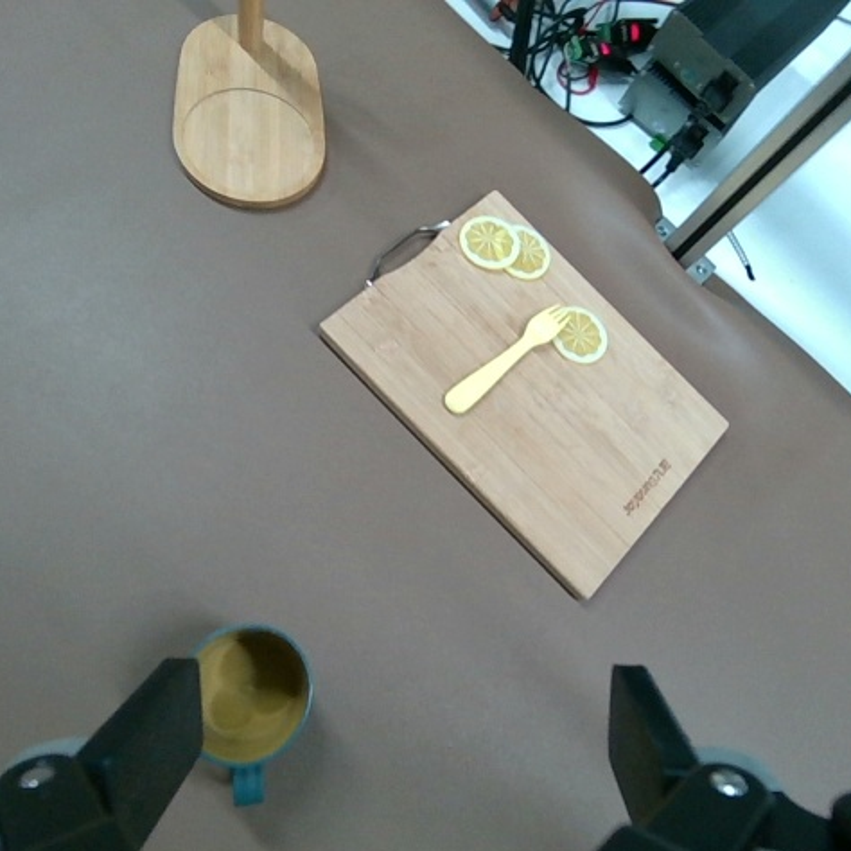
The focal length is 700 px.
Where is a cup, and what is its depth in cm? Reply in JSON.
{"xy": [252, 699], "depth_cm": 47.0}
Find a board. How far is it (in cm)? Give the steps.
Position in the image: (589, 449)
Edges: (392, 250), (658, 516)
Span in pixels = √((658 - 392)² + (516 - 250)²) = 376 px
True span ≈ 34.9 cm
Depth = focal length · true span / span in pixels = 700 · 34.9 / 376 = 65.0 cm
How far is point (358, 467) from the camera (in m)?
0.586
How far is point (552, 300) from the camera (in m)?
0.667
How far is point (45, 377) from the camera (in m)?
0.543
